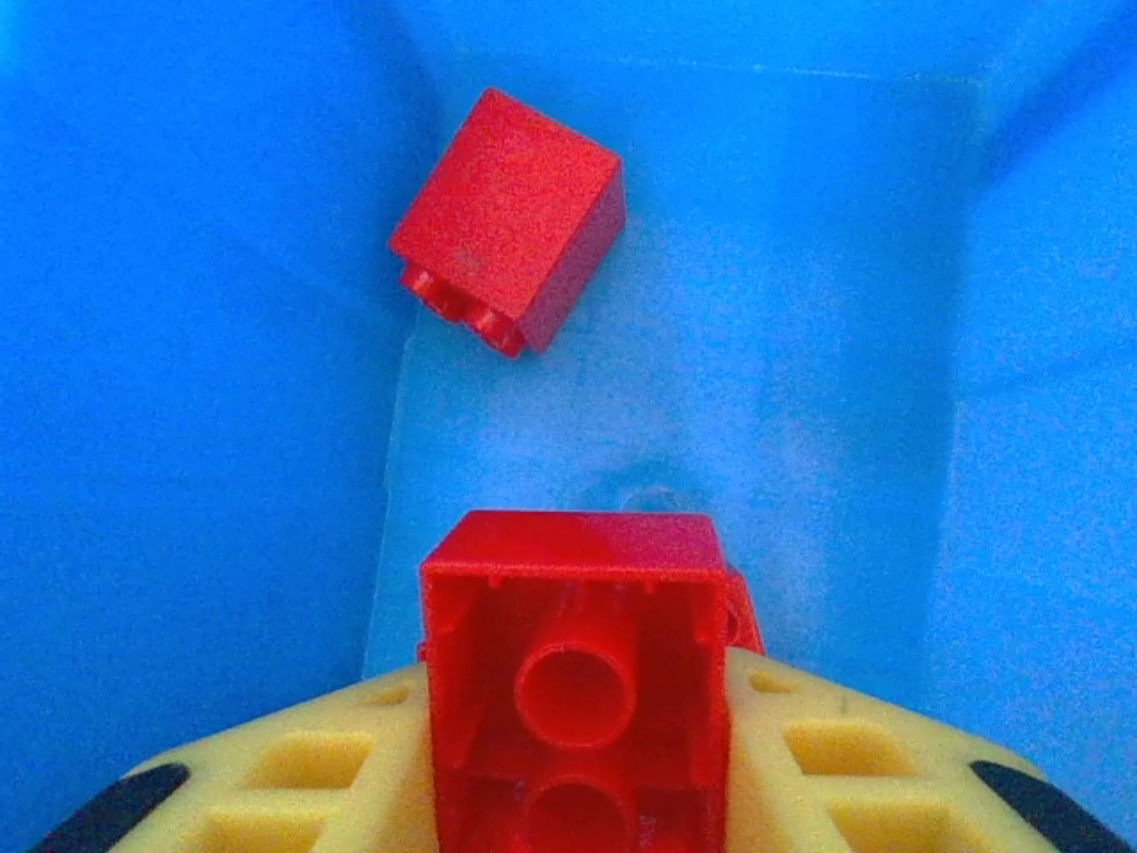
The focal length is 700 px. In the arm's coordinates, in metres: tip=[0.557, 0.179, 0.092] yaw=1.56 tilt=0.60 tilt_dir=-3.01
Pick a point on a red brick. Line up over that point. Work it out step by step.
Red brick: pixel (572, 596)
Going straight down, the gripper lands at: (578, 690)
Error right in the picture ~ 0.001 m
Error up in the picture ~ 0.014 m
Picture right, in the arm's axes = (cos(yaw), sin(yaw)) = (cos(1.56), sin(1.56)) = (0.011, 1.000)
Picture up, in the arm's axes = (-sin(yaw), cos(yaw)) = (-1.000, 0.011)
Move = error right * picture right + error up * picture up = 0.001 * (0.011, 1.000) + 0.014 * (-1.000, 0.011) = (-0.014, 0.001) m
Goal = tip + move = (0.557, 0.179) + (-0.014, 0.001) = (0.543, 0.180) m
Length of the move = sqrt((-0.014)**2 + 0.001**2) = 0.014 m
Lined up already (within 0.02 m)? 0.014 < 0.02, so yes
